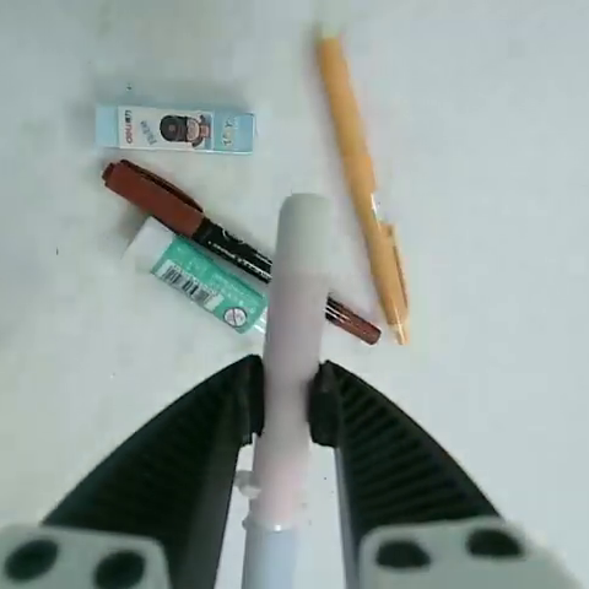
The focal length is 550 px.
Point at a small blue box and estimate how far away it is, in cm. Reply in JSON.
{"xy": [127, 128], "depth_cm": 21.9}
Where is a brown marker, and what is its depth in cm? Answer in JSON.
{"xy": [138, 184], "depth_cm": 22.9}
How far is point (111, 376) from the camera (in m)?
0.254
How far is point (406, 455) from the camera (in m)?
0.100
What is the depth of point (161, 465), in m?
0.097
